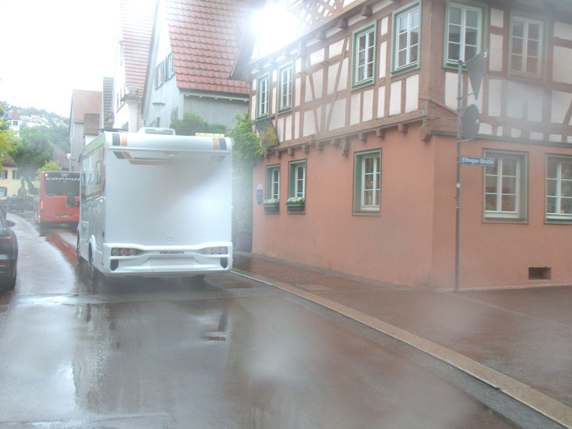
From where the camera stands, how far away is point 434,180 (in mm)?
12150

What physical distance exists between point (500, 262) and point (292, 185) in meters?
6.63

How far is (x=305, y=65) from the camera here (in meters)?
16.9

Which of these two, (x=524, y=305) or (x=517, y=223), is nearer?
(x=524, y=305)

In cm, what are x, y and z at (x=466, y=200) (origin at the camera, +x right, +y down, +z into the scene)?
(332, -25, 1236)

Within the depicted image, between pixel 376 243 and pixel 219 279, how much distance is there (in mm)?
4021

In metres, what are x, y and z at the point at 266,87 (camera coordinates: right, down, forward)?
(-0.56, -3.48, 19.18)

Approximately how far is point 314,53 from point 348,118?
2499mm

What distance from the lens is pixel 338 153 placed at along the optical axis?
50.5 ft

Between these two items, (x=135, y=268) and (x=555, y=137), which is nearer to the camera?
(x=135, y=268)

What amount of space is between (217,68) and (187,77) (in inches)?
61.1

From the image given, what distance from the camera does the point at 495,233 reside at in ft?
41.2

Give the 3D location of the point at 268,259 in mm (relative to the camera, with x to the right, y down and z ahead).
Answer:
(-466, 1136, 17897)

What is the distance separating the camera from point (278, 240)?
1843 centimetres

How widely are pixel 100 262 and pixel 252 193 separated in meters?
8.84

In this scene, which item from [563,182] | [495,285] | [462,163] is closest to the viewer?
[462,163]

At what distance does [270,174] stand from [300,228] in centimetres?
273

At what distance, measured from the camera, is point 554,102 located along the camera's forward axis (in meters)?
13.3

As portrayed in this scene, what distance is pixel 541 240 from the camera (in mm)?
13060

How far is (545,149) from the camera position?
1310cm

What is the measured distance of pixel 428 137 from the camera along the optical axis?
40.1 ft

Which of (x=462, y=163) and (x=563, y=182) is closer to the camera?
(x=462, y=163)

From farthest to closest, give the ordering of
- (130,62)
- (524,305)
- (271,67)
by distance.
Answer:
(130,62), (271,67), (524,305)
